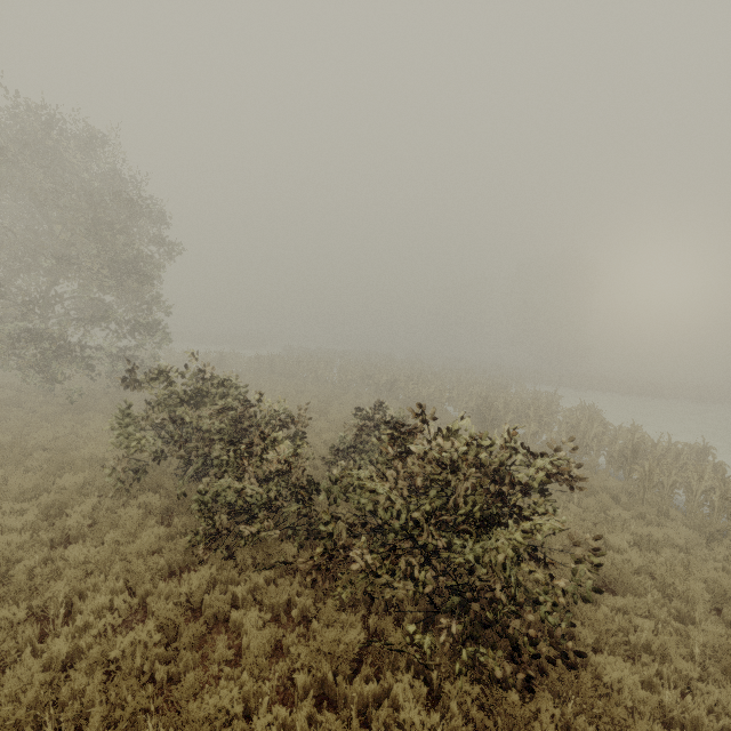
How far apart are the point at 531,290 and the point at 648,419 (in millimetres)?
31991

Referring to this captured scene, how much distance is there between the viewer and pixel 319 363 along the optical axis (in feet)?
98.1

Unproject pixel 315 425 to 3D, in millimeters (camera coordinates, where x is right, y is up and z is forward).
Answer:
(-2135, -2576, 15703)

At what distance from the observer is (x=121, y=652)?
15.7 ft

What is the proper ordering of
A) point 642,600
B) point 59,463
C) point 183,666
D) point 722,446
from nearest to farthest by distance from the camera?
point 183,666, point 642,600, point 59,463, point 722,446

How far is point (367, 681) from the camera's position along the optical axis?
16.8 ft

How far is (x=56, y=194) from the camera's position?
14664 mm

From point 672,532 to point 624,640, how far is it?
4.84 metres

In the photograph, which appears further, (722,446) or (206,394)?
(722,446)

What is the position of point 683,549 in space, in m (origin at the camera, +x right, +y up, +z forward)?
(7.85, -4.55, 9.02)

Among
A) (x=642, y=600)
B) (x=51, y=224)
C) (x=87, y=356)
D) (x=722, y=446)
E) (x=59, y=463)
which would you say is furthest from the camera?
(x=722, y=446)

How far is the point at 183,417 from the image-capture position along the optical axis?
25.7 ft

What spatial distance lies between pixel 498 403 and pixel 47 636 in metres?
18.4

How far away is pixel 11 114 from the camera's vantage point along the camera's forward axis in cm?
1355

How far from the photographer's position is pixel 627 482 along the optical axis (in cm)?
1223

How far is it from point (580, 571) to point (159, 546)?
764 cm

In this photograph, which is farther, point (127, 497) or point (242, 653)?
point (127, 497)

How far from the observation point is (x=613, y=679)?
5113 mm

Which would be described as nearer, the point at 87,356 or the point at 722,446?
the point at 87,356

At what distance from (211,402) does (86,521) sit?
11.6 feet
